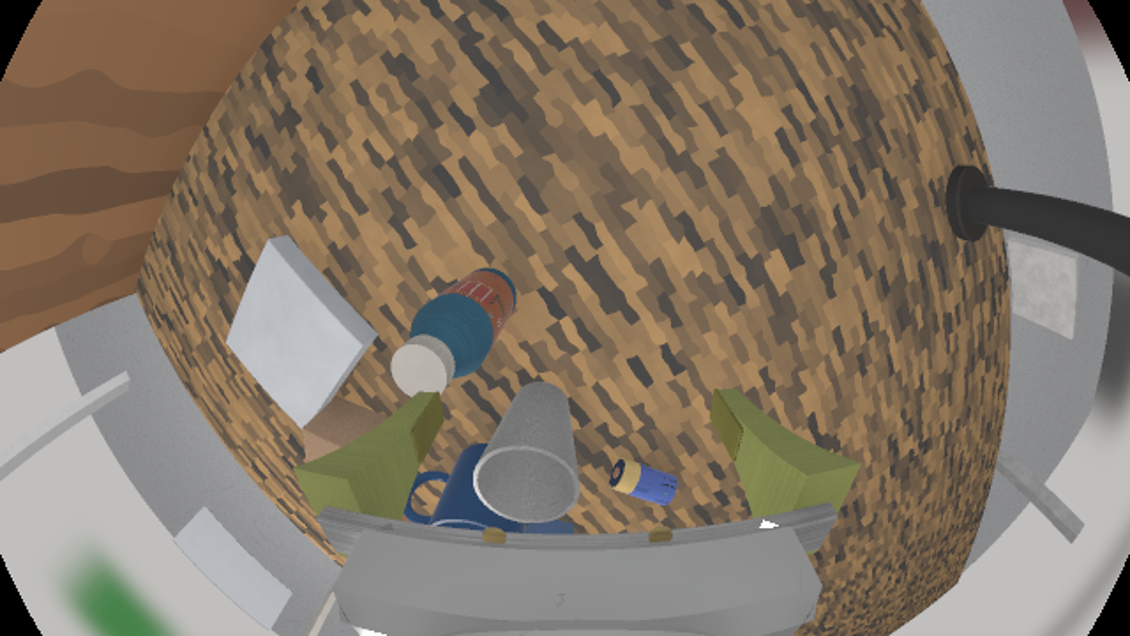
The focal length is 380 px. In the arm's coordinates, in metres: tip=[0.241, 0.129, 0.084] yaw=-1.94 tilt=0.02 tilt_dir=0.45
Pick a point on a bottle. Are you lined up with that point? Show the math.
Bottle: at (454, 333)
Where the gripper would land: (579, 291)
Error right in the image ~ -0.065 m
Error up in the image ~ 0.009 m, ignoring height (the point only appears below the landing spot because of the viewpoint)
Image right, in the arm's axes = (cos(yaw), sin(yaw)) = (cos(-1.94), sin(-1.94)) = (-0.361, -0.933)
Image up, in the arm's axes = (-sin(yaw), cos(yaw)) = (0.933, -0.361)
Move = error right * image right + error up * image up = -0.065 * (-0.361, -0.933) + 0.009 * (0.933, -0.361) = (0.032, 0.057) m
Target = tip + move = (0.241, 0.129) + (0.032, 0.057) = (0.273, 0.186) m
Length of the move = sqrt(0.032**2 + 0.057**2) = 0.065 m
Lined up (within 0.02 m)? 0.065 >= 0.02, so no
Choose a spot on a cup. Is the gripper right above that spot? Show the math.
Cup: at (530, 474)
Where the gripper would land: (579, 291)
Error right in the image ~ -0.041 m
Error up in the image ~ -0.136 m
Image right, in the arm's axes = (cos(yaw), sin(yaw)) = (cos(-1.94), sin(-1.94)) = (-0.361, -0.933)
Image up, in the arm's axes = (-sin(yaw), cos(yaw)) = (0.933, -0.361)
Move = error right * image right + error up * image up = -0.041 * (-0.361, -0.933) + (-0.136) * (0.933, -0.361) = (-0.112, 0.087) m
Target = tip + move = (0.241, 0.129) + (-0.112, 0.087) = (0.129, 0.216) m
Length of the move = sqrt((-0.112)**2 + 0.087**2) = 0.142 m
Lined up (within 0.02 m)? 0.142 >= 0.02, so no
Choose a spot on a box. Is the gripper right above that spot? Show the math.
Box: at (297, 331)
Where the gripper would land: (579, 291)
Error right in the image ~ -0.266 m
Error up in the image ~ -0.022 m
Image right, in the arm's axes = (cos(yaw), sin(yaw)) = (cos(-1.94), sin(-1.94)) = (-0.361, -0.933)
Image up, in the arm's axes = (-sin(yaw), cos(yaw)) = (0.933, -0.361)
Move = error right * image right + error up * image up = -0.266 * (-0.361, -0.933) + (-0.022) * (0.933, -0.361) = (0.075, 0.256) m
Target = tip + move = (0.241, 0.129) + (0.075, 0.256) = (0.316, 0.385) m
Length of the move = sqrt(0.075**2 + 0.256**2) = 0.267 m
Lined up (within 0.02 m)? 0.267 >= 0.02, so no
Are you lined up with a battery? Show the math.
Battery: at (643, 481)
Where the gripper would land: (579, 291)
Error right in the image ~ 0.059 m
Error up in the image ~ -0.175 m
Image right, in the arm's axes = (cos(yaw), sin(yaw)) = (cos(-1.94), sin(-1.94)) = (-0.361, -0.933)
Image up, in the arm's axes = (-sin(yaw), cos(yaw)) = (0.933, -0.361)
Move = error right * image right + error up * image up = 0.059 * (-0.361, -0.933) + (-0.175) * (0.933, -0.361) = (-0.185, 0.008) m
Target = tip + move = (0.241, 0.129) + (-0.185, 0.008) = (0.056, 0.137) m
Length of the move = sqrt((-0.185)**2 + 0.008**2) = 0.185 m
Lined up (within 0.02 m)? 0.185 >= 0.02, so no
